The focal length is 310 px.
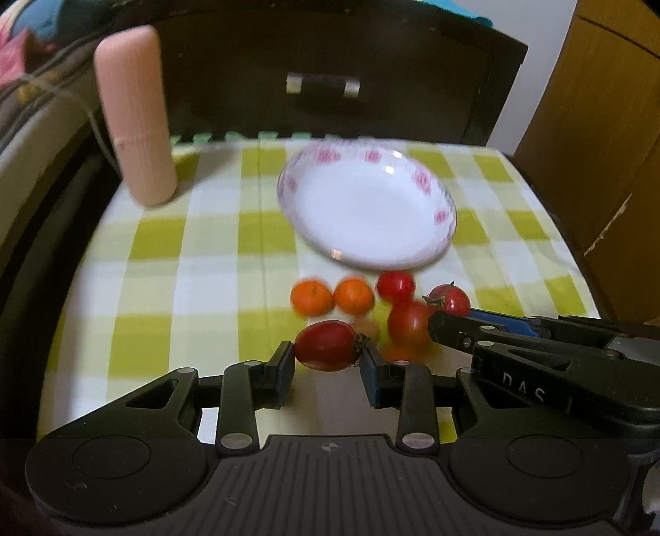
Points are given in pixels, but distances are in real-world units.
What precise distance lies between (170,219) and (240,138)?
15.7 cm

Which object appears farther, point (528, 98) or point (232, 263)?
point (528, 98)

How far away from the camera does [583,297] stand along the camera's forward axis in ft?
0.95

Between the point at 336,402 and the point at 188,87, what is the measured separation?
15.35 inches

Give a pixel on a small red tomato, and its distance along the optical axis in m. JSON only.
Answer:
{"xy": [395, 285], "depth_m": 0.243}

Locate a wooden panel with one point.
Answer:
[598, 124]

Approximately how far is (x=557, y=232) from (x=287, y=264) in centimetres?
36.9

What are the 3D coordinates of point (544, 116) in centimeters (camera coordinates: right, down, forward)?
(66.1, -49.9, 67.9)

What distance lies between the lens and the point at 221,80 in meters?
0.31

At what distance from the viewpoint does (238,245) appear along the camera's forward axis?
0.28 metres

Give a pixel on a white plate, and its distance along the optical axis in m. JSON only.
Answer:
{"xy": [363, 206], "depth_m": 0.316}

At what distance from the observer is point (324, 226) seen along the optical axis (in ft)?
0.96

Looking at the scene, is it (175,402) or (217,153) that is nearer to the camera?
(175,402)

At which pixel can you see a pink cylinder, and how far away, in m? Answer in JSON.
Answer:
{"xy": [134, 116], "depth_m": 0.194}

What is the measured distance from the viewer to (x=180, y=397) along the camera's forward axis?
75 mm

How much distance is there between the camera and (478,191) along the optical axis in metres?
0.37

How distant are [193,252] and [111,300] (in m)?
0.09

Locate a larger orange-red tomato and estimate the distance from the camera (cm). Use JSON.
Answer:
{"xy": [408, 324], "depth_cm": 21.8}

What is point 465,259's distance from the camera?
30.3 cm

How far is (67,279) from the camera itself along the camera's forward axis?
0.717 feet

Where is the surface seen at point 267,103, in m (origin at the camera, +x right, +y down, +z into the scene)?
(-0.079, -0.226, 0.345)

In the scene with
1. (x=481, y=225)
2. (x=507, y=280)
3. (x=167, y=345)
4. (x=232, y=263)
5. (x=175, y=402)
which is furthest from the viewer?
(x=481, y=225)

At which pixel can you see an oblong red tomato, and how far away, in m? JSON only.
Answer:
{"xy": [326, 345], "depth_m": 0.143}
